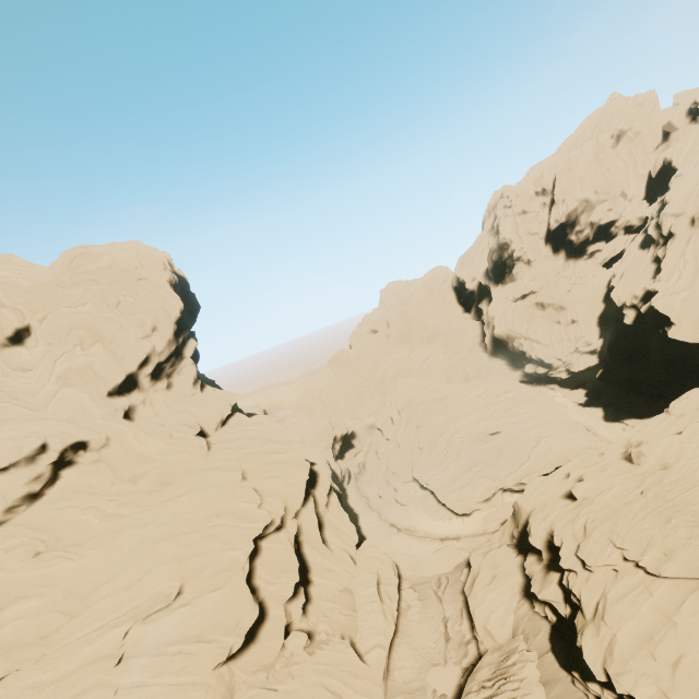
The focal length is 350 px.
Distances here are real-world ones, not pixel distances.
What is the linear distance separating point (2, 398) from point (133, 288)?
1317cm

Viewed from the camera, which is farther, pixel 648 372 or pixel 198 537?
pixel 648 372

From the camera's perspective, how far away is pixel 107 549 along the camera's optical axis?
24141 millimetres

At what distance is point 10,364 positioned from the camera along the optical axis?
29562 millimetres

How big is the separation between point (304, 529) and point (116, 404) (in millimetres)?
19116

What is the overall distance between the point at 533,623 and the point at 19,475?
35.5 metres

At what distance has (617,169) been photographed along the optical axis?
59.5 m

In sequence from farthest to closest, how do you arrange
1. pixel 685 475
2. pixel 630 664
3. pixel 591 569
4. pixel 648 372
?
1. pixel 648 372
2. pixel 685 475
3. pixel 591 569
4. pixel 630 664

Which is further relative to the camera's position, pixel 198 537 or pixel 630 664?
pixel 198 537

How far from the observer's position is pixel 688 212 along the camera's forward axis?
45.3 meters

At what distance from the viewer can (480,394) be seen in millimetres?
53594

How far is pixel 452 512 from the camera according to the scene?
4212 centimetres

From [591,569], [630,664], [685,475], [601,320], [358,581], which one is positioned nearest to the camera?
[630,664]

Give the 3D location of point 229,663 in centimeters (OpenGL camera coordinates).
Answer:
(-715, -1877, -2089)

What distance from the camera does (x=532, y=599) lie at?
22.3 meters

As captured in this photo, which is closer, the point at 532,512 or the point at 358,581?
the point at 532,512

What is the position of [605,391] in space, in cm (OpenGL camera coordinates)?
(4376, -718, -5972)

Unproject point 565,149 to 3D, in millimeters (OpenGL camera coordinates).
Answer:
(43820, 40714, -71000)

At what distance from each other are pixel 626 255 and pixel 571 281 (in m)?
11.1

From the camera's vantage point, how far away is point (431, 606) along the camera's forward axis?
104ft

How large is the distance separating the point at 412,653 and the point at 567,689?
44.8ft

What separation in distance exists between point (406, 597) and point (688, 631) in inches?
970

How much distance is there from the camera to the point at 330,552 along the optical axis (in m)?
30.9
